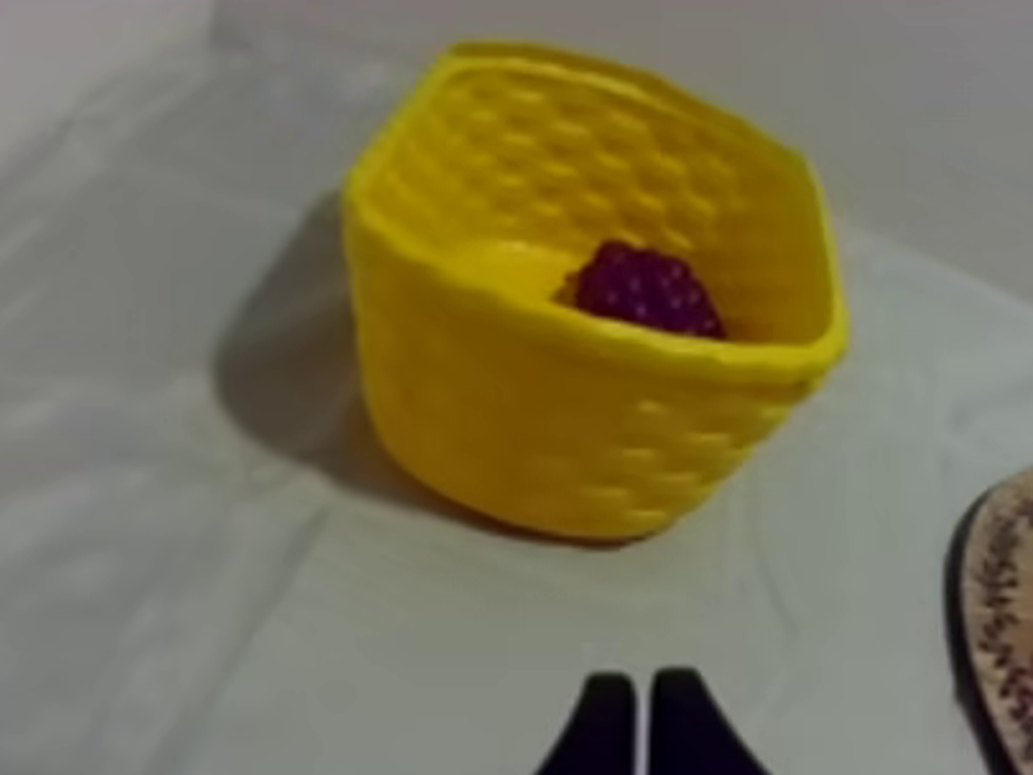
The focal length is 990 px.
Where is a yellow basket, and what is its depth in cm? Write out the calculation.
Pixel: (529, 401)
Edge pixels: (349, 186), (791, 407)
Size in pixels = √((791 − 349)² + (407 − 186)²) = 494 px
Physical size ≈ 17.2 cm
Depth = focal length × physical size / size in pixels = 990 × 17.2 / 494 = 34.5 cm
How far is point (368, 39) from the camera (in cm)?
66.0
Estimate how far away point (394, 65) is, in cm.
65.9
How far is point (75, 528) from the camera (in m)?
0.331
